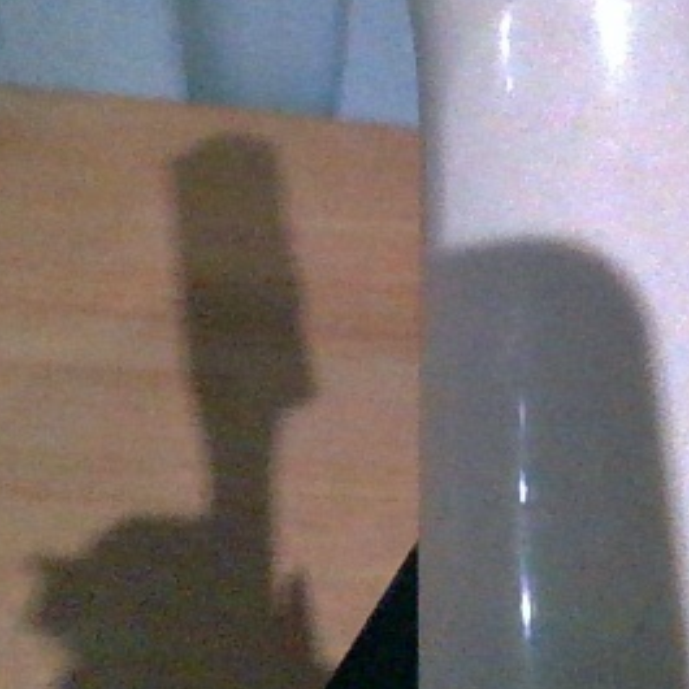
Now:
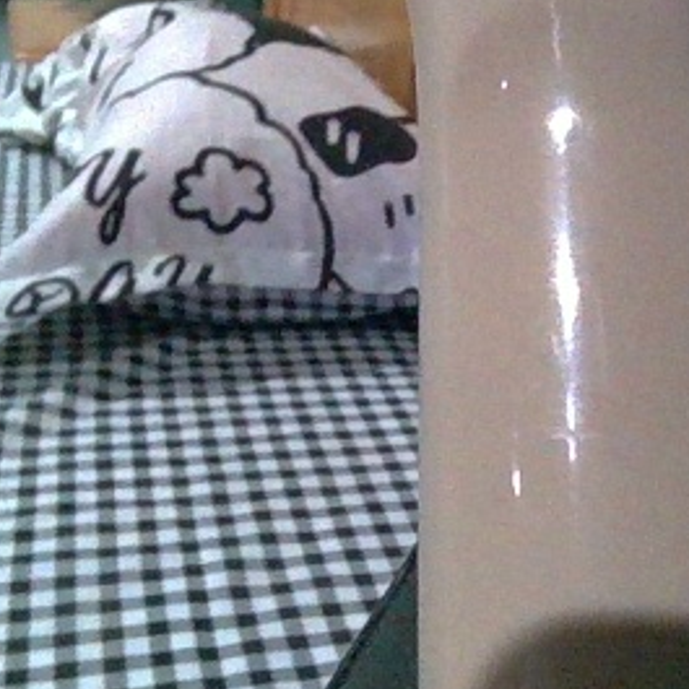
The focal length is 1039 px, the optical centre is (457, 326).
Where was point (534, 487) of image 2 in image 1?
moved
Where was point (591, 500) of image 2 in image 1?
moved
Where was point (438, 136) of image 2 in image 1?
moved
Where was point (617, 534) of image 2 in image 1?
moved
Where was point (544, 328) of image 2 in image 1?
moved
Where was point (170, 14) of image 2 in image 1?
out of view
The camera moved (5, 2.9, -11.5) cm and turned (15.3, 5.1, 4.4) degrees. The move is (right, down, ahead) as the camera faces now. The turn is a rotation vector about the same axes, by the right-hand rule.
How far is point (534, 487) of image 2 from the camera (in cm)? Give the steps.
Same point in image 1: it moved, so can't triangulate
Estimated depth ~ 6.9 cm
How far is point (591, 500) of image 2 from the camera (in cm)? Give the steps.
Same point in image 1: it moved, so can't triangulate
Estimated depth ~ 6.8 cm
